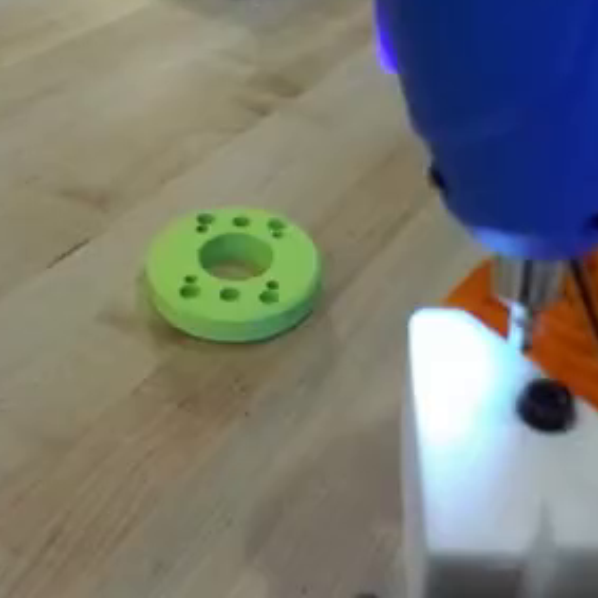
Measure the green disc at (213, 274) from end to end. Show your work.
Physical span ≈ 8.7 cm
Opposite edges: (144, 274), (320, 274)
Apparent span = 320 − 144 = 176 px
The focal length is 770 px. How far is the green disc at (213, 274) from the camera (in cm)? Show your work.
Distance = focal length × physical span / apparent span = 770 × 8.7 / 176 = 38.1 cm
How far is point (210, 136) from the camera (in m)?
0.521
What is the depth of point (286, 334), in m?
0.387
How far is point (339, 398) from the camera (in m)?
0.360
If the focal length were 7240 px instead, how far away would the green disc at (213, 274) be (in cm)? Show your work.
Distance = focal length × physical span / apparent span = 7240 × 8.7 / 176 = 357.9 cm
